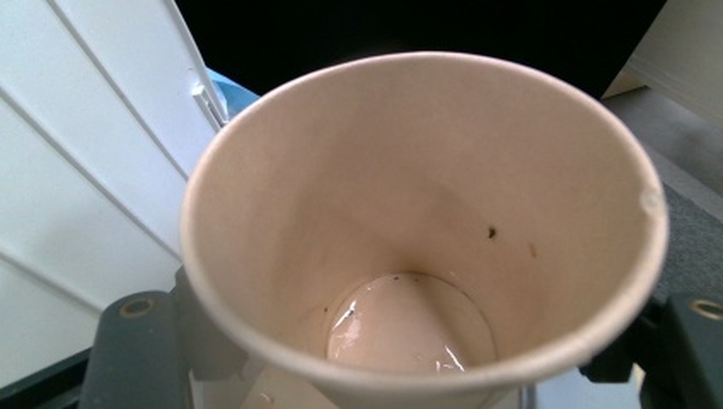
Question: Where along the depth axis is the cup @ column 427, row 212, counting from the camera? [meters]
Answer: 0.146 meters.

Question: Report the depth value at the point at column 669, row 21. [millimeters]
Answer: 1250 millimeters.

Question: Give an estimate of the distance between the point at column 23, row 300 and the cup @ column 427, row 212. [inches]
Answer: 4.9 inches.

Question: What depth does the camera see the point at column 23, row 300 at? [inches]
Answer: 3.6 inches.

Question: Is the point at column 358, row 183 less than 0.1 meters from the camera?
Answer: Nope.

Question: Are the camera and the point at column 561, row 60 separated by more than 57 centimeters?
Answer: Yep.

